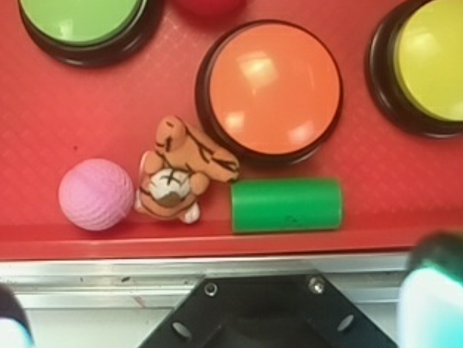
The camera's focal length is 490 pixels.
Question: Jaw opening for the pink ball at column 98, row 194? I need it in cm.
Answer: 4.1 centimetres.

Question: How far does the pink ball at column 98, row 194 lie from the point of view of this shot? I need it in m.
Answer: 0.264 metres.

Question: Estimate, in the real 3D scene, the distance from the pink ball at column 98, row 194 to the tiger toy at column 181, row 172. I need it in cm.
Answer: 4.6 centimetres.

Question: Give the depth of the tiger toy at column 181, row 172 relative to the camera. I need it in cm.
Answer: 27.2 centimetres.

